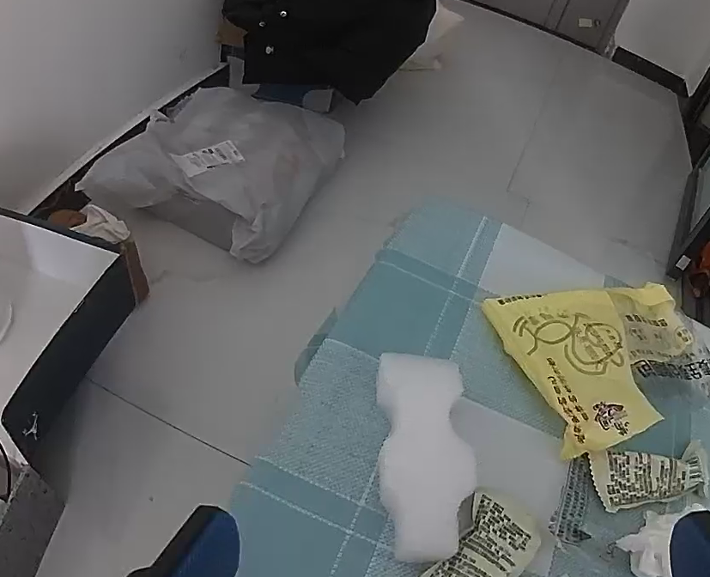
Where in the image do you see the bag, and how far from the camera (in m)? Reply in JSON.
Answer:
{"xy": [567, 369], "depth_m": 0.244}

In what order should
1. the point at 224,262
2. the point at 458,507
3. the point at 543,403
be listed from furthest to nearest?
the point at 224,262 → the point at 543,403 → the point at 458,507

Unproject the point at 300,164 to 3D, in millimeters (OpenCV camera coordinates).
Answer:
(-97, -213, 893)

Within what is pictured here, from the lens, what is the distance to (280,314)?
0.806 m

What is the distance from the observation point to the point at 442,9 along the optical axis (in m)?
1.246

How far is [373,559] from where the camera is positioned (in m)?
0.190

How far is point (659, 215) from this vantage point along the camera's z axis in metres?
1.193

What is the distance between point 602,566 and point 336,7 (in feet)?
3.046

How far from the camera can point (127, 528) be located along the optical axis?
1.846 feet

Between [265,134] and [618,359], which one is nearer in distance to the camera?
[618,359]

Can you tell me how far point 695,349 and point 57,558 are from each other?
695 millimetres

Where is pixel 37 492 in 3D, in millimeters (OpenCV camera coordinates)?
(-376, 210, 496)

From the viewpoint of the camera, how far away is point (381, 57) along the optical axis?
3.145 ft

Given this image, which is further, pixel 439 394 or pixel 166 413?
pixel 166 413

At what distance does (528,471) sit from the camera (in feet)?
0.733

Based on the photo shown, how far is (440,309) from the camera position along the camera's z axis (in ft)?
0.921

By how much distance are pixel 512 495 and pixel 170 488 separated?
0.521m

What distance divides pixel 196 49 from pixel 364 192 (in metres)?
0.505
